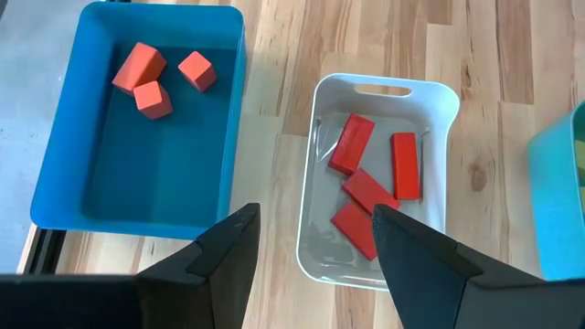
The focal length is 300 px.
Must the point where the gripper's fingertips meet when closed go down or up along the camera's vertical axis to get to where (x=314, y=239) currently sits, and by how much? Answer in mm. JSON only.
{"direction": "down", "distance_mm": 62}

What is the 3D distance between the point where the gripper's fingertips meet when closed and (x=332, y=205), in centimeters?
23.1

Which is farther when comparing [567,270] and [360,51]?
[360,51]

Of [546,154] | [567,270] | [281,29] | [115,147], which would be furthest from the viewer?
[281,29]

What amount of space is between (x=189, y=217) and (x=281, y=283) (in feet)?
0.422

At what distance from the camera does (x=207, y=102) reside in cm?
37.0

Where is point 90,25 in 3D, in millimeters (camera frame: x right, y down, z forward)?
(-236, -164, 337)

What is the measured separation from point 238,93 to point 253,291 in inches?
8.68

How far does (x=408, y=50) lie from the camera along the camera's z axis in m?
0.377

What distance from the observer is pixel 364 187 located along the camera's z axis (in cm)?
32.4

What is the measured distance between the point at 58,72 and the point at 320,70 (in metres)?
1.512

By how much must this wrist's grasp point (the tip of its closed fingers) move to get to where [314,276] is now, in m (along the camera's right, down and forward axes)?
(0.007, 0.075, 0.146)

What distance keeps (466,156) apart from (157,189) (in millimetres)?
366

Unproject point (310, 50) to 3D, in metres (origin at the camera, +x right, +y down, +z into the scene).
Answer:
(0.020, -0.151, 0.382)

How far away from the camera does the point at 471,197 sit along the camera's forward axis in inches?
13.23

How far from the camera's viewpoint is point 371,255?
310 mm

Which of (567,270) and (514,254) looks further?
(514,254)

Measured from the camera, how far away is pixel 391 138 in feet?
1.121

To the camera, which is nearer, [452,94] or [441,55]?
[452,94]

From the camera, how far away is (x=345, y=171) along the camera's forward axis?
0.328 metres

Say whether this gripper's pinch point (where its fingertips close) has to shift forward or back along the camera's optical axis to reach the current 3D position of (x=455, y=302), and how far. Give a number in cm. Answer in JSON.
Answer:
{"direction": "back", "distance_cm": 5.0}

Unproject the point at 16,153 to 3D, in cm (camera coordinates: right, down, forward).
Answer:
(-119.7, -5.7, 126.3)

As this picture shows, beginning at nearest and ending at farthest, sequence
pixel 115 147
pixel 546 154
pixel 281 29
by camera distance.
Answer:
pixel 546 154, pixel 115 147, pixel 281 29

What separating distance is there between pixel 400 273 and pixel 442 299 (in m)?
0.019

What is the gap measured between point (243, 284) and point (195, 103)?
32.7cm

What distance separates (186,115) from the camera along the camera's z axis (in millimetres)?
367

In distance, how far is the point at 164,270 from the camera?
6.0 centimetres
